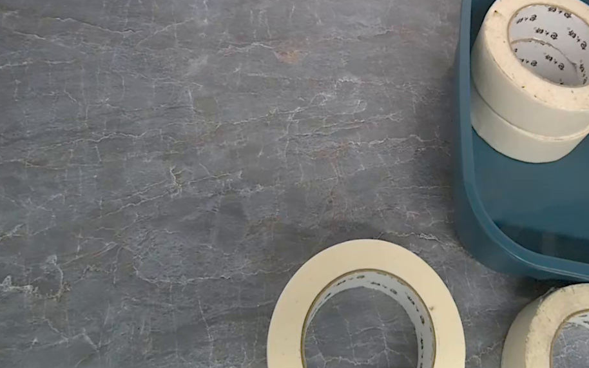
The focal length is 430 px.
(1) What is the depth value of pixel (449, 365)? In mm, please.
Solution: Approximately 245mm
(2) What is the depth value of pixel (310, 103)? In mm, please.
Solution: Approximately 365mm
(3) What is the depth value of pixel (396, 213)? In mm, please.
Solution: Approximately 324mm
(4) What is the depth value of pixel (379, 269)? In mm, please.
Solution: Approximately 269mm
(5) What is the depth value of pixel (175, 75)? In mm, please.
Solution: Approximately 375mm
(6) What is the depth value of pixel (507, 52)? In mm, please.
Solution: Approximately 293mm
